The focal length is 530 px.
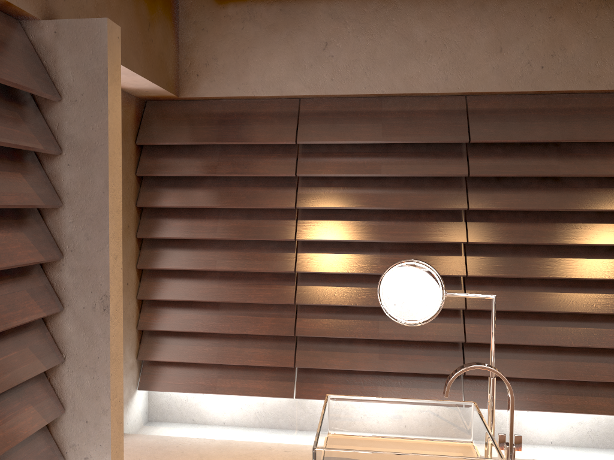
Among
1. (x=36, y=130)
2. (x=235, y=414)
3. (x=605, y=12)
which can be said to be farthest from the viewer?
(x=235, y=414)

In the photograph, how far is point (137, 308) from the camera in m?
3.28

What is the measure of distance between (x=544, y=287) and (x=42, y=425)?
258cm

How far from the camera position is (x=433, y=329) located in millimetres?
3073

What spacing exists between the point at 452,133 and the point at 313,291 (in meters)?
1.21

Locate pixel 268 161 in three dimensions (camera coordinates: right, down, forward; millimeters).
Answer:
(-230, -409, 3164)

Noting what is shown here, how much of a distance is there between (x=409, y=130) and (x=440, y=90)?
0.96 ft

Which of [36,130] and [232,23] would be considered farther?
[232,23]

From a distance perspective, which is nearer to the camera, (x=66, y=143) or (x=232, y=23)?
(x=66, y=143)

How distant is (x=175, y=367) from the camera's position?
332 centimetres

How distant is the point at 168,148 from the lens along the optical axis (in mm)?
3288

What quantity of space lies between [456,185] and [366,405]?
188 centimetres

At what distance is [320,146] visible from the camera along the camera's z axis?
3177 millimetres

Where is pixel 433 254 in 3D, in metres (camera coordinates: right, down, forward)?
(0.73, 0.14, 3.09)

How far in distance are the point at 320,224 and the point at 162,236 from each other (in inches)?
37.7

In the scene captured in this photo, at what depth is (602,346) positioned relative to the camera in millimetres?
2932

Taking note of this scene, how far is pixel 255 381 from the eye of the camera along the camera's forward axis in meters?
3.23

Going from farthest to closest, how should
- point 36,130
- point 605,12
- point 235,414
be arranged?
point 235,414, point 605,12, point 36,130

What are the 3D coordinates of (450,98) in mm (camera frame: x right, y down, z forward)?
(840, -773, 3122)

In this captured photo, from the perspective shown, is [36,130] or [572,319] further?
[572,319]

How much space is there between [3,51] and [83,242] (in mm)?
674

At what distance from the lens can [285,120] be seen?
317 cm

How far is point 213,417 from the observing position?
3.42 meters
